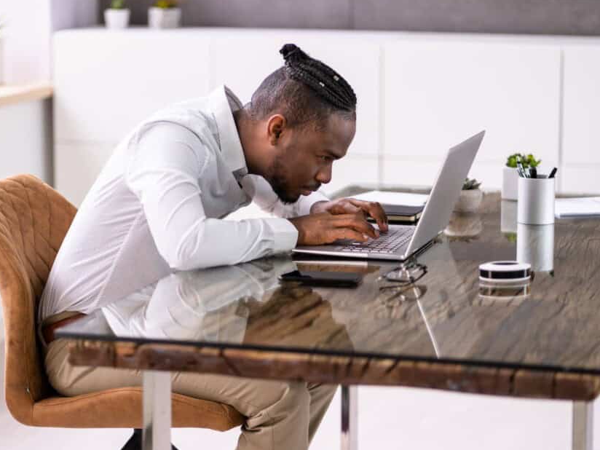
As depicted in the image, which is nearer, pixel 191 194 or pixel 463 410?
pixel 191 194

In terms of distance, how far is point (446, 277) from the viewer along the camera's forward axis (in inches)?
150

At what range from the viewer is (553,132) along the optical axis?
7.33m

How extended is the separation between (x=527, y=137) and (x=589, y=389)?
4.67 m

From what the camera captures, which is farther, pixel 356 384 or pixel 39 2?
pixel 39 2

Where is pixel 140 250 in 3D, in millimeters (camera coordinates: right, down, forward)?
(-358, 58, 4291)

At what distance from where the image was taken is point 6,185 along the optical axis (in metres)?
4.50

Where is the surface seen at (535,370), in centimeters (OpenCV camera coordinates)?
(34, 21, 280)

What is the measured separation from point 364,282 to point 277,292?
23 centimetres

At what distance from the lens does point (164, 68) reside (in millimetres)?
8047

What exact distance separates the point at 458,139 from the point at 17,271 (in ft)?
11.8

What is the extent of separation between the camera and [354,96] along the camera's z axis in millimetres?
4285

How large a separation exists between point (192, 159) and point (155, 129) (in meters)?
0.11

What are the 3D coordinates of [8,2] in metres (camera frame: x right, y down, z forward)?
(-1.27, -0.97, 8.33)

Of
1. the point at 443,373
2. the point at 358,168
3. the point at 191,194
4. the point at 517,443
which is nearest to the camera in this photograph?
the point at 443,373

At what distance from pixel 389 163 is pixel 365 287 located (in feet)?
13.3

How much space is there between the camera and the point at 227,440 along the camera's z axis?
6015mm

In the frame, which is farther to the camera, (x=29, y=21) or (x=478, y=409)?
(x=29, y=21)

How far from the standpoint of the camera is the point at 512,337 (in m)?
3.07

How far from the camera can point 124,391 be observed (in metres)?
3.98

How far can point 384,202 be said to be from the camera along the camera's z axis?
5.14 metres

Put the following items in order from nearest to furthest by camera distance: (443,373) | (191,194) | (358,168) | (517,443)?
(443,373) → (191,194) → (517,443) → (358,168)

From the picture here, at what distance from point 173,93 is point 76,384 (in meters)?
4.05
